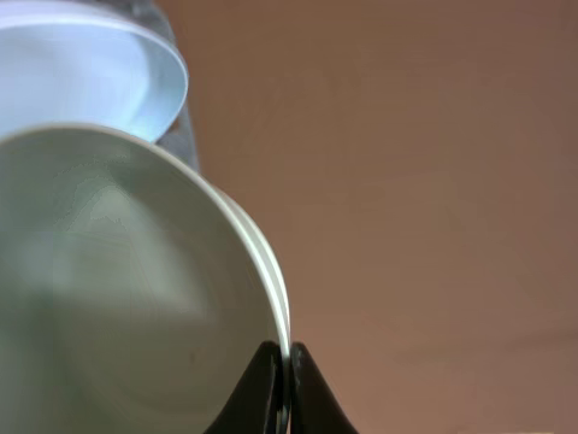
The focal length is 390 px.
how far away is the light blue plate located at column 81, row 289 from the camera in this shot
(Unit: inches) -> 5.7 inches
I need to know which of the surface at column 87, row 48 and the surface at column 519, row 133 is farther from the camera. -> The surface at column 519, row 133
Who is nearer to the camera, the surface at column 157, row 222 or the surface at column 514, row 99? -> The surface at column 157, row 222
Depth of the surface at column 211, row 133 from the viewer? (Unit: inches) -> 19.9 inches
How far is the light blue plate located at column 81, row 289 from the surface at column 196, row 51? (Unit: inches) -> 16.6 inches
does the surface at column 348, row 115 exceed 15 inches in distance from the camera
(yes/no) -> Yes
